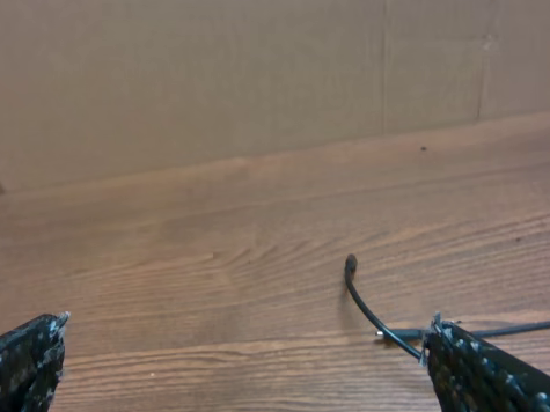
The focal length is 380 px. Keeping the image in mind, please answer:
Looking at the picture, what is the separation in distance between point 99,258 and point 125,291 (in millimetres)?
81

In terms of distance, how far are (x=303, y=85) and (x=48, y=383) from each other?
544 mm

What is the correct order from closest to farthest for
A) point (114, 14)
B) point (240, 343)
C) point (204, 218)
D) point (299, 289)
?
point (240, 343) → point (299, 289) → point (204, 218) → point (114, 14)

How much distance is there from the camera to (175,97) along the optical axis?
0.57 m

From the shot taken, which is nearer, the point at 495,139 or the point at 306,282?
the point at 306,282

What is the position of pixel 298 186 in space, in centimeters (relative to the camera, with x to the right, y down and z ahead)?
(3.0, -2.5, 50.1)

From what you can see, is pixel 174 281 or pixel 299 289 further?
pixel 174 281

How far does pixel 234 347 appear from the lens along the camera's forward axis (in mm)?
295

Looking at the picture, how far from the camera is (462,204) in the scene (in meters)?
0.42

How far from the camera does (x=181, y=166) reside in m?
0.62

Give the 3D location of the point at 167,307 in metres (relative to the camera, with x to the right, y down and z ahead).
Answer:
(-0.100, 0.094, 0.344)

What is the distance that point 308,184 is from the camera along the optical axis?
50.3cm

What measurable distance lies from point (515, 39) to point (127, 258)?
60.3 cm

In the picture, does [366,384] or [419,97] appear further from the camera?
[419,97]

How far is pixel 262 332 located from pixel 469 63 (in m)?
0.50

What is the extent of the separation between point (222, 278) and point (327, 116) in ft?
1.11

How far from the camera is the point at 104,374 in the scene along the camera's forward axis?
0.29m

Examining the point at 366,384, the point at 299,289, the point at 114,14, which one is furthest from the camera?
the point at 114,14

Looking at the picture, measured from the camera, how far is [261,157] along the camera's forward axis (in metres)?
0.60

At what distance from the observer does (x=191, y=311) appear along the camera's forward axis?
33.4cm

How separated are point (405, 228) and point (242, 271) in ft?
0.57

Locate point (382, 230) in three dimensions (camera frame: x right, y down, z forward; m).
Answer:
(0.111, 0.026, 0.398)

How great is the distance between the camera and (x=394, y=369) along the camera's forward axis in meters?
0.26
